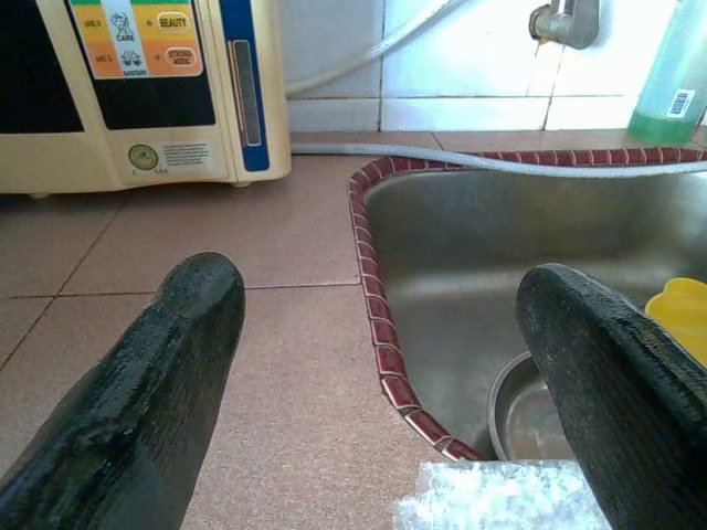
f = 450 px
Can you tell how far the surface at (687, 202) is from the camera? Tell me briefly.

Around 18.2 inches.

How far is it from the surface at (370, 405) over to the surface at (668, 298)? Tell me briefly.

That's roughly 15.0 inches.

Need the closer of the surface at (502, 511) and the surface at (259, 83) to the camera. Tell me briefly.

The surface at (502, 511), it seems.

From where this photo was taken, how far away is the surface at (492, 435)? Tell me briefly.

Depth: 12.9 inches.

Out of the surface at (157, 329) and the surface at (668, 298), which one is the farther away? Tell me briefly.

It's the surface at (668, 298).

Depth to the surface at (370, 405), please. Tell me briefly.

Around 8.1 inches.

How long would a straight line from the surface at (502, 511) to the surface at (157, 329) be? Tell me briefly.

Around 4.7 inches.

